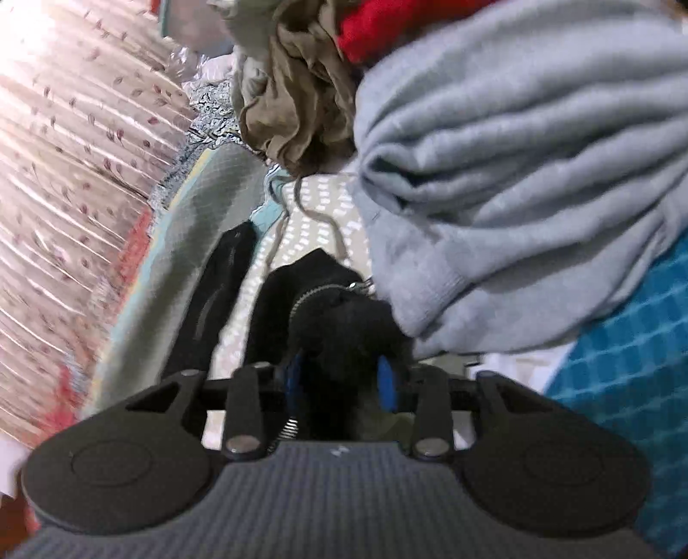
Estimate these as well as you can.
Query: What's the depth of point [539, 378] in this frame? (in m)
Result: 0.135 m
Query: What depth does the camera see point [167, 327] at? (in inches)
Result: 21.4 in
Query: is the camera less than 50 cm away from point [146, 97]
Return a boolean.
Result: false
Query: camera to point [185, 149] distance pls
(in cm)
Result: 94.6 cm
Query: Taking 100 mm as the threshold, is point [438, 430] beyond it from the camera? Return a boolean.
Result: false
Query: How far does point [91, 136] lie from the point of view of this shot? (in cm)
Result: 90.1 cm
